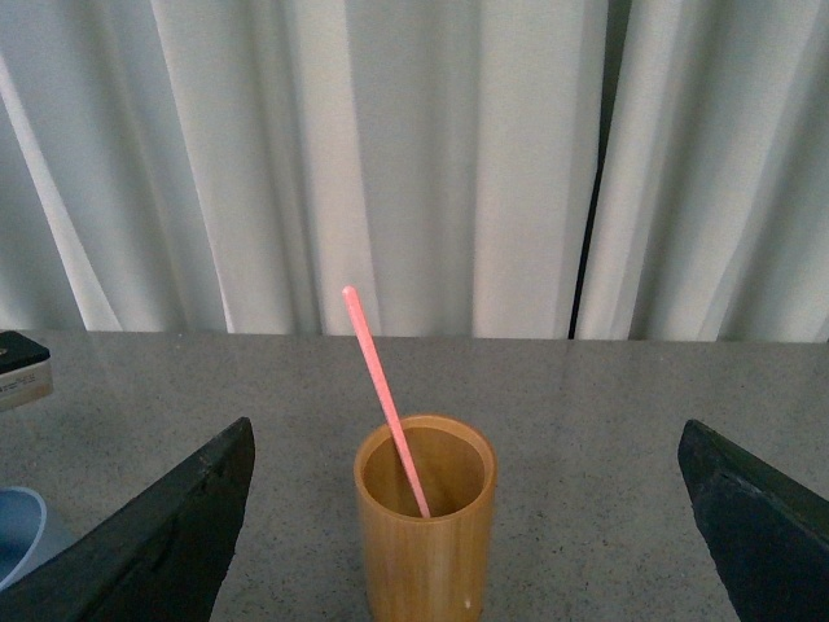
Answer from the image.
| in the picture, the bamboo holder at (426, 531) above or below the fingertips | below |
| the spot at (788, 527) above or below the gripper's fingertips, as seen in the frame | below |
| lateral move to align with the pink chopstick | 2.7 cm left |
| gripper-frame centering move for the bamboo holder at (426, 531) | 0.3 cm left, 15.4 cm down |
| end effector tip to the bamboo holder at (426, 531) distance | 18.2 cm |
